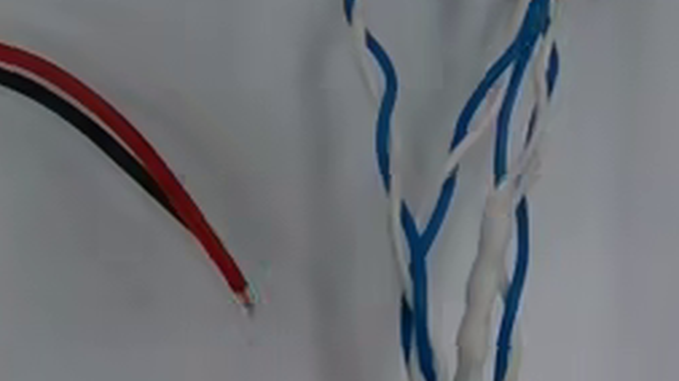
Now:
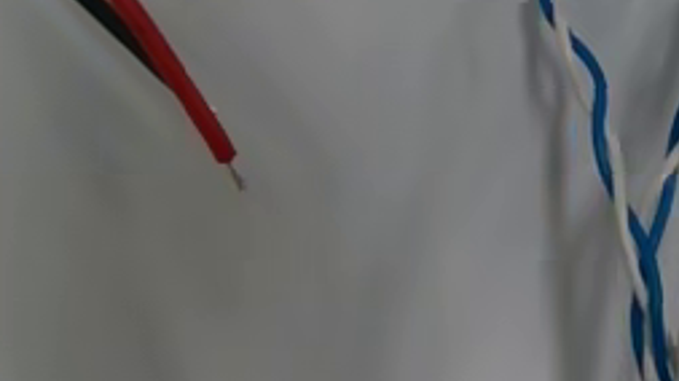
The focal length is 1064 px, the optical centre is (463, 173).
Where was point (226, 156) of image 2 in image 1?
[240, 287]
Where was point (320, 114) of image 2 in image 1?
[312, 249]
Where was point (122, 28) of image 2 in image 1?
[155, 186]
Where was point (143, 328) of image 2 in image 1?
out of view
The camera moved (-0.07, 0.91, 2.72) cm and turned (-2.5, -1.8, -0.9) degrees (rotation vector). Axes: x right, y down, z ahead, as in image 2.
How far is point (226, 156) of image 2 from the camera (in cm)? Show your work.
Same point in image 1: (240, 287)
Lens distortion: small
Corrected for the turn = (240, 287) rotated by (2.5, 1.8, 0.9) degrees = (274, 236)
Disparity in y = 236 - 156 = 80 px
Pixels from centre = 236 - 173 = 63 px
Depth = (focal length * move down - pixels from centre * move ahead) / disparity = (1064 * 0.91 - 63 * 2.72) / 80 = (968.24 - 171.36) / 80 = 796.88 / 80 = 10.0 cm
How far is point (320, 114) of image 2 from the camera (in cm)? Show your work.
Same point in image 1: (312, 249)
Lens distortion: small
Corrected for the turn = (312, 249) rotated by (2.5, 1.8, 0.9) degrees = (345, 200)
Disparity in y = 200 - 114 = 86 px
Pixels from centre = 200 - 173 = 27 px
Depth = (focal length * move down - pixels from centre * move ahead) / disparity = (1064 * 0.91 - 27 * 2.72) / 86 = (968.24 - 73.44) / 86 = 894.8 / 86 = 10.4 cm
